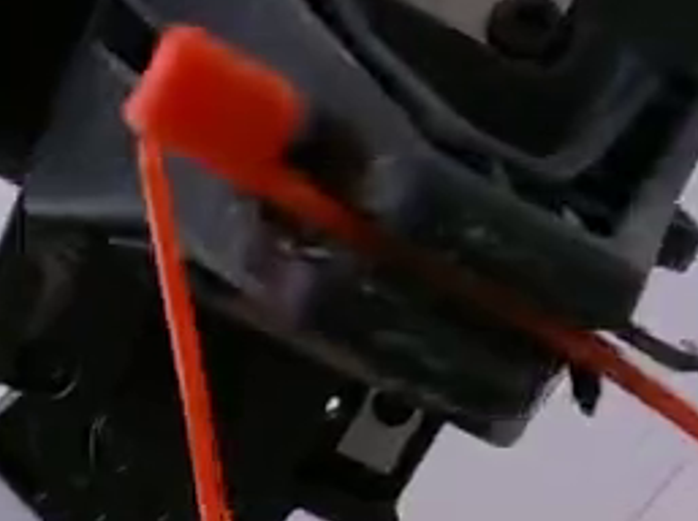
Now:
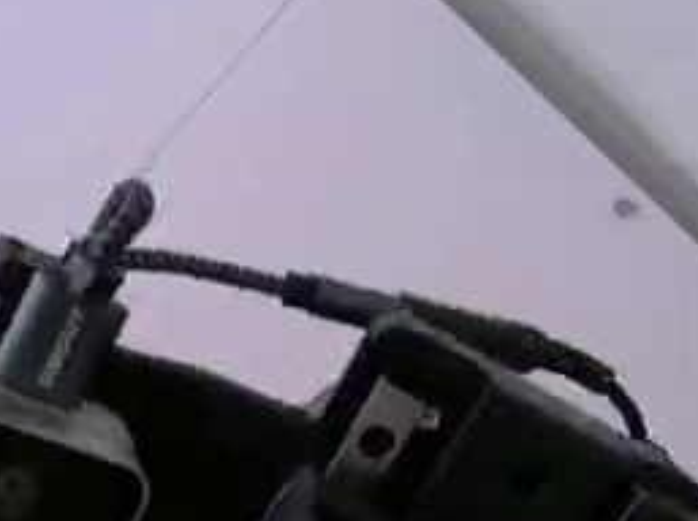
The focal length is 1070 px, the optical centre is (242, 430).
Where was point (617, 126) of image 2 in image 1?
out of view
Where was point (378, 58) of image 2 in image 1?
out of view
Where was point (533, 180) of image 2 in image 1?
out of view
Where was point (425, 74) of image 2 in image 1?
out of view
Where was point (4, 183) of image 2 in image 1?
out of view
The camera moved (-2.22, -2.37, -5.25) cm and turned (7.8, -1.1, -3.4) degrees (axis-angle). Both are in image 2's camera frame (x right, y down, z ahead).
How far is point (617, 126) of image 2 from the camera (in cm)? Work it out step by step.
Match in image 1: out of view, so can't triangulate
Depth ~ 83.1 cm
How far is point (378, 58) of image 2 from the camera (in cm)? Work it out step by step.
Match in image 1: out of view, so can't triangulate
Depth ~ 81.7 cm
